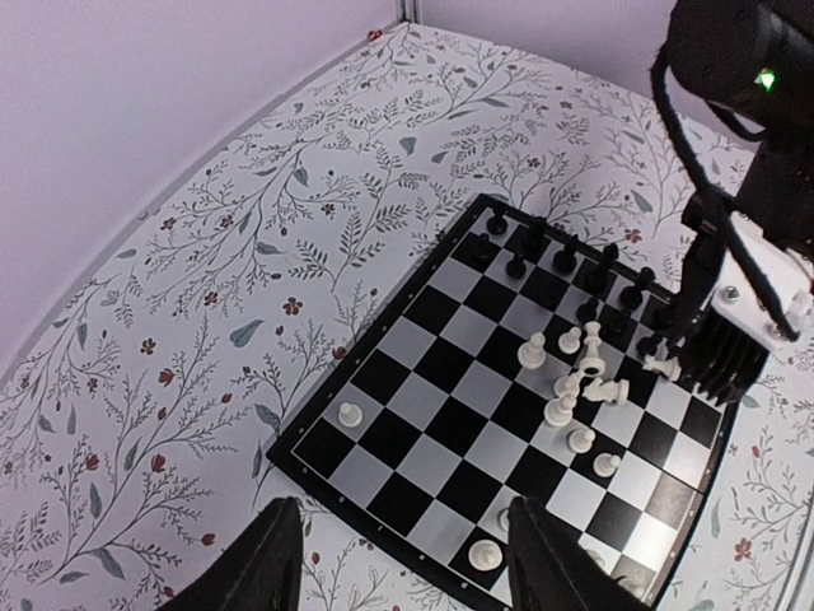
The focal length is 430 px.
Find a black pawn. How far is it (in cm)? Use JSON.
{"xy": [564, 260], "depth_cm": 32.8}
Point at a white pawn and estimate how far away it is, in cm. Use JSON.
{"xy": [532, 350], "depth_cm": 27.8}
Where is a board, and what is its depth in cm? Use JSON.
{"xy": [453, 439], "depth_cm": 27.2}
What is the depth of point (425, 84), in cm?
50.5
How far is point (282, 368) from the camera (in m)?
0.32
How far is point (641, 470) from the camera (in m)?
0.25
